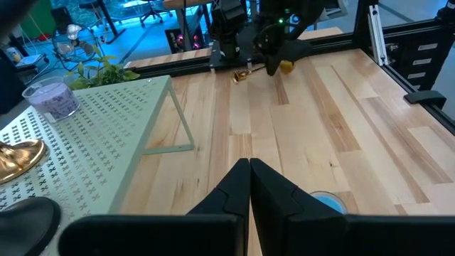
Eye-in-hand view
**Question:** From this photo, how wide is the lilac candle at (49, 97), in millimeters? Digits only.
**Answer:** 49

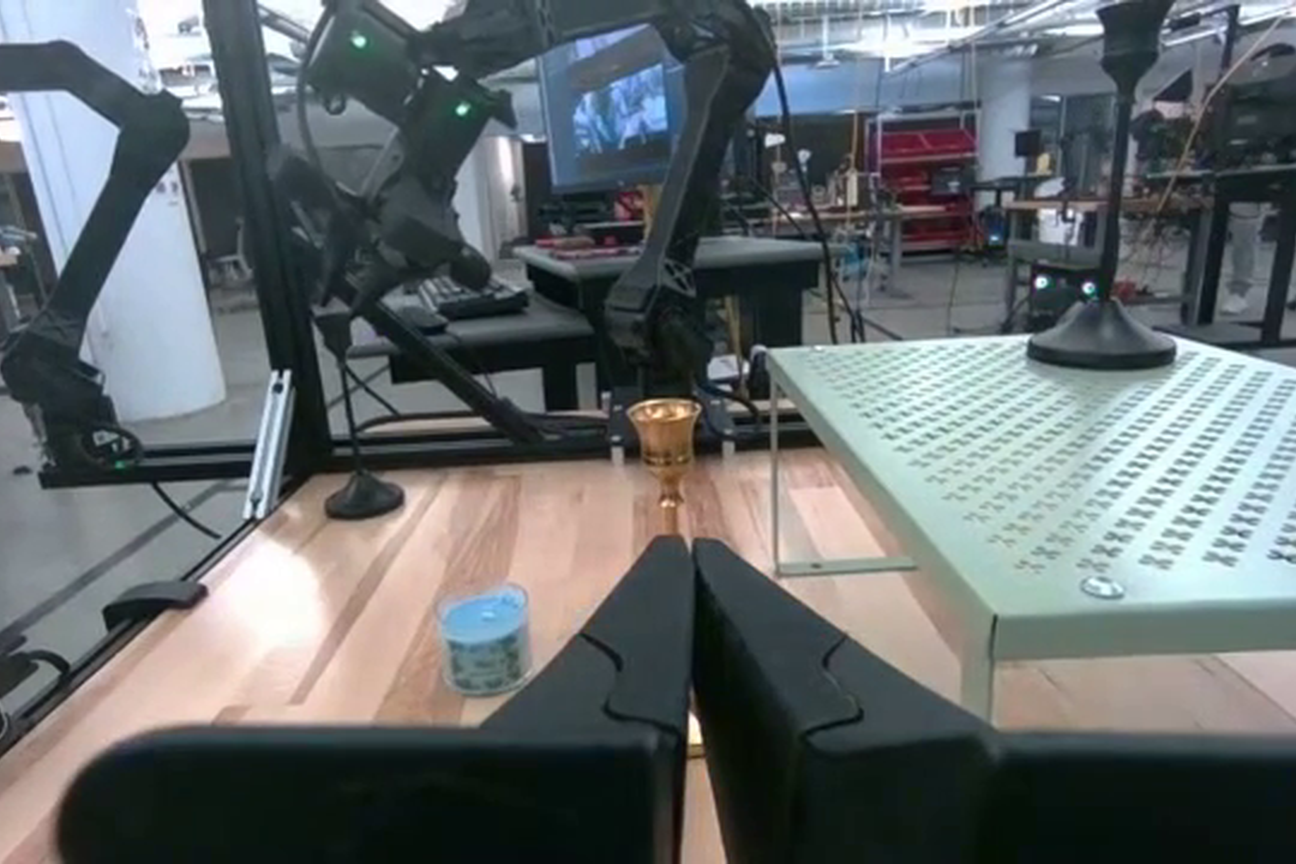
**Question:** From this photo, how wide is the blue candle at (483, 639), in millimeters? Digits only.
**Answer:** 45

